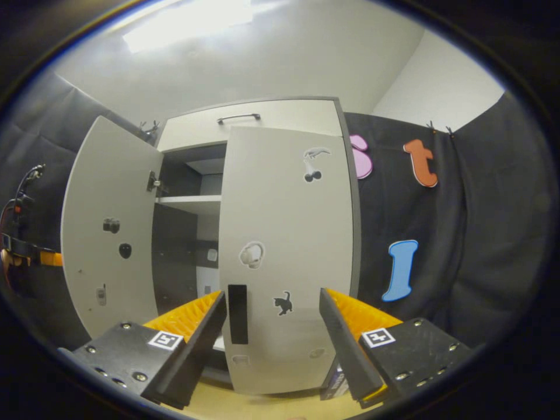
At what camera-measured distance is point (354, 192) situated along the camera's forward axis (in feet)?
1.14

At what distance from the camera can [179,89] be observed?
118.8cm

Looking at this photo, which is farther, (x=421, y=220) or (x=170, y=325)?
(x=421, y=220)

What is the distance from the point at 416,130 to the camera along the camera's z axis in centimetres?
65.6

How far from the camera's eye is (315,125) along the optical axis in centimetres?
38.4

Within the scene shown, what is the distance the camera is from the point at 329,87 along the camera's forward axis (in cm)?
140.0

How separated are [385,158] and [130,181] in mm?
863

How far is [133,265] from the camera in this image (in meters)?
0.31

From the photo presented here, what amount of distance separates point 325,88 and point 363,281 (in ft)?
6.04

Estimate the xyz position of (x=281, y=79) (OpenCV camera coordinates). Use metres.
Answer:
(0.032, -1.335, 1.289)

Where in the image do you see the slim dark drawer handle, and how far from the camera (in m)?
(256, 116), 0.391 m

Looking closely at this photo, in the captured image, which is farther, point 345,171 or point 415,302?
point 415,302

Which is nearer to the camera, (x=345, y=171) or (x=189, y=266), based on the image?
(x=345, y=171)

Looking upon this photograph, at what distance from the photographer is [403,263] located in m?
0.59

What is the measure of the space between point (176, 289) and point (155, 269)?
14.2cm

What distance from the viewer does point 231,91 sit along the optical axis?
54.78 inches

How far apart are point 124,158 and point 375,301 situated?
953 mm

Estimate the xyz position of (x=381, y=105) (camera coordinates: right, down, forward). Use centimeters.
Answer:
(109.2, -125.8, 147.0)
